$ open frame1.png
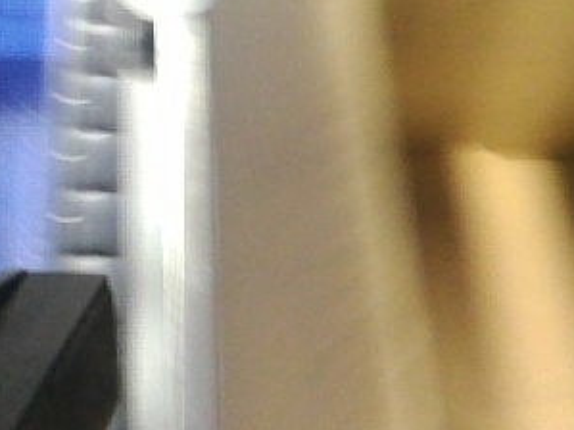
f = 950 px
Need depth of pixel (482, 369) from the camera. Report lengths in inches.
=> 15.4 inches
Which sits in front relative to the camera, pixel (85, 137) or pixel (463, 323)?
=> pixel (463, 323)
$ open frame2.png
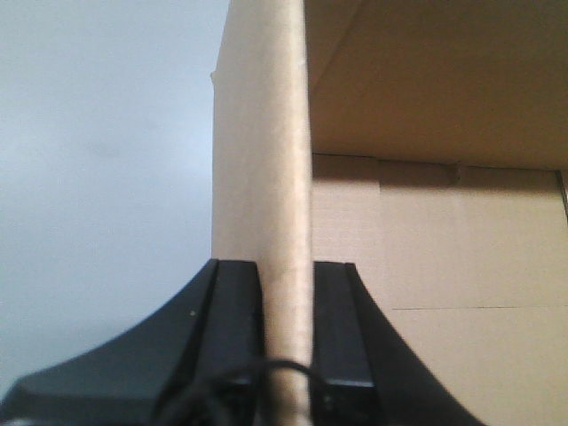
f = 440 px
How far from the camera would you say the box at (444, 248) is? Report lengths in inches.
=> 14.2 inches
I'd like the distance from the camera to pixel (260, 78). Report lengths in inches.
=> 4.9 inches
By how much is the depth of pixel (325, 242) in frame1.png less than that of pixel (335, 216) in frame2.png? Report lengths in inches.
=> 6.6 inches
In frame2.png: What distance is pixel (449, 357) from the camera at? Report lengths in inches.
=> 13.1 inches
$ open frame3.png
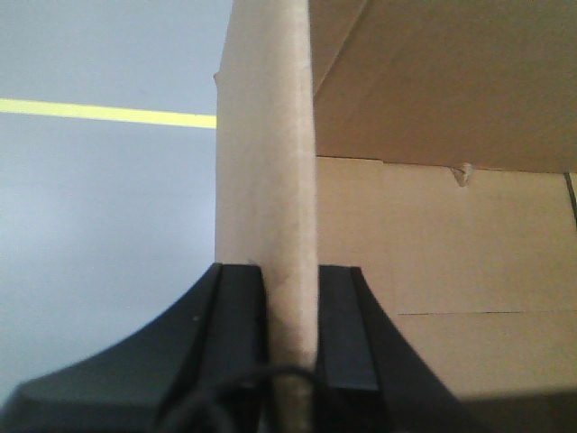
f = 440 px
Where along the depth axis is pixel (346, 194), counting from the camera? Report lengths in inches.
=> 14.7 inches
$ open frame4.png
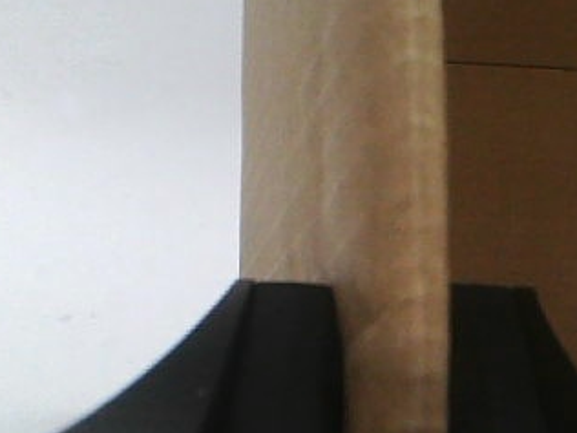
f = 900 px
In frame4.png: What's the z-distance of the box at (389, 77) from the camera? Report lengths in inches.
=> 3.7 inches
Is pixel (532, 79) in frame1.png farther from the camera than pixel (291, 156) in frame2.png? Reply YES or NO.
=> YES
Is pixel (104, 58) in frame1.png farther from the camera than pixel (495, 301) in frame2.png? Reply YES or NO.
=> YES
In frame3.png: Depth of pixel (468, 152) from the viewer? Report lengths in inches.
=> 14.3 inches
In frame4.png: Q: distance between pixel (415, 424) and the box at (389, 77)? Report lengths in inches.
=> 1.4 inches
